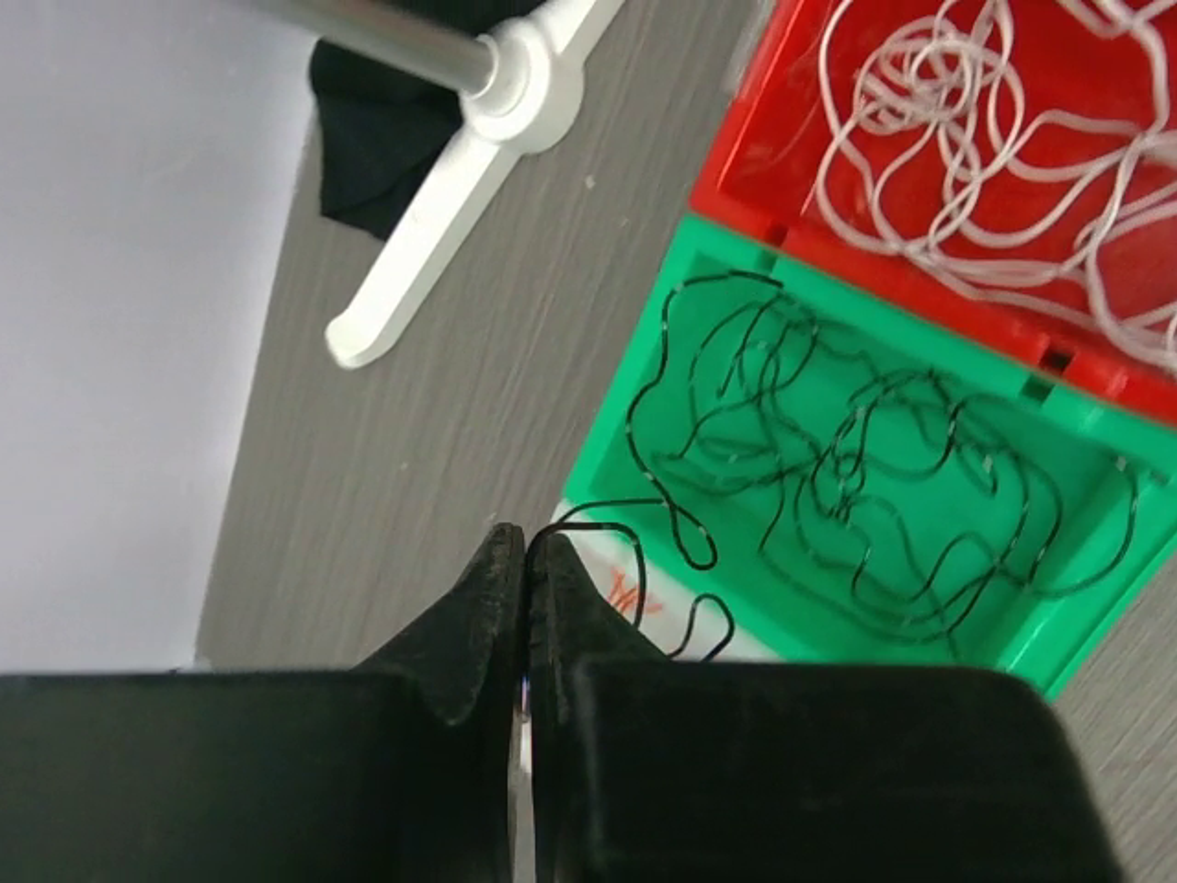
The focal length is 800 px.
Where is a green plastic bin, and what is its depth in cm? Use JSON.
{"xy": [946, 510], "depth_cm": 30.6}
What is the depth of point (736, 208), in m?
0.26
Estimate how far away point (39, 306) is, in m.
0.45
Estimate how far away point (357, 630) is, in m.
0.53
